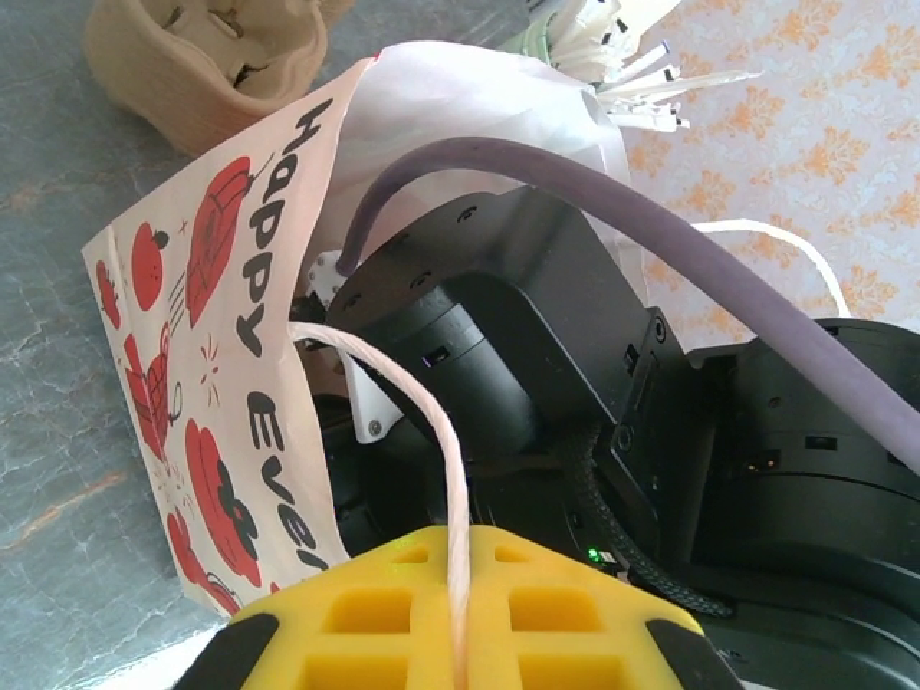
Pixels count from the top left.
> Looking at this wrist-camera photo, should the end effector go up or down to be pointed right at the bag at pixel (193, 272)? Reply in plain English.
Head up to aim at the bag at pixel (193, 272).
> how far sideways is the bag at pixel (193, 272) from the tool tip
Use millimetres. Reply in plain English.
About 89mm left, I think.
> tcp to the bag at pixel (193, 272) along the approach axis, how far
Use millimetres. Reply in plain English.
109mm more.
